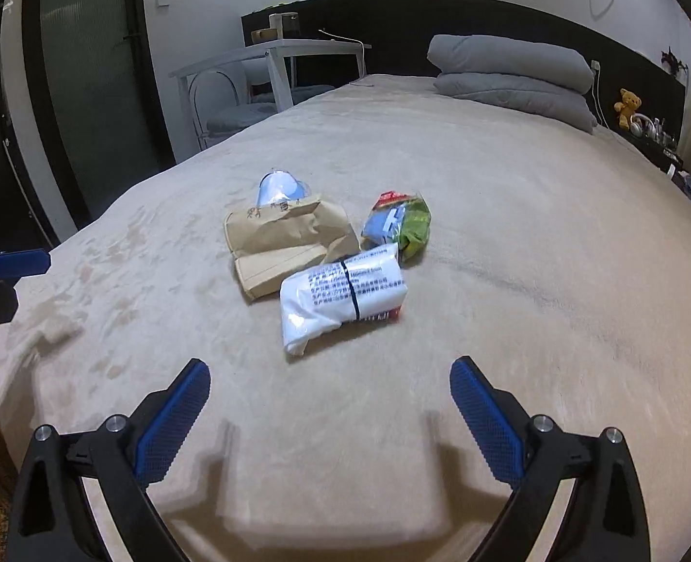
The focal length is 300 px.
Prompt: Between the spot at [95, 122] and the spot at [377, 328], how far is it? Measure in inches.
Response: 62.1

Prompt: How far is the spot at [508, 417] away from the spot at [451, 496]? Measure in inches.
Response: 2.6

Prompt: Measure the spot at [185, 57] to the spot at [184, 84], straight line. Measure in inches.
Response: 23.2

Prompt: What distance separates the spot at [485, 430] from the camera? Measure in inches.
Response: 3.1

